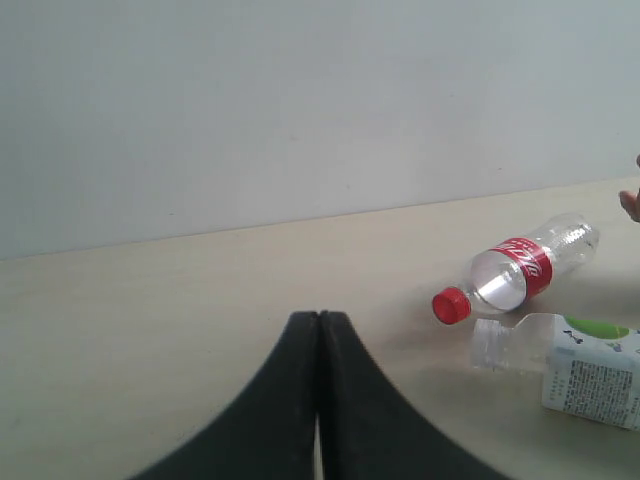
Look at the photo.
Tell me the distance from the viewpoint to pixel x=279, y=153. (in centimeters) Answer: 66.8 centimeters from the camera.
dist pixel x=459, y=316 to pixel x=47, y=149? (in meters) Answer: That's roughly 0.512 meters.
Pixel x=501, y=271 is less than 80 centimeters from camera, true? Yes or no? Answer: yes
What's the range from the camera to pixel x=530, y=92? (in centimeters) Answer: Depth: 71.3 centimeters.
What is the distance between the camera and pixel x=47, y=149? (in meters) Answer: Close to 0.603 meters.
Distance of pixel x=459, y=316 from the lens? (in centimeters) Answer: Pixel x=459, y=316 sits about 43.5 centimeters away.
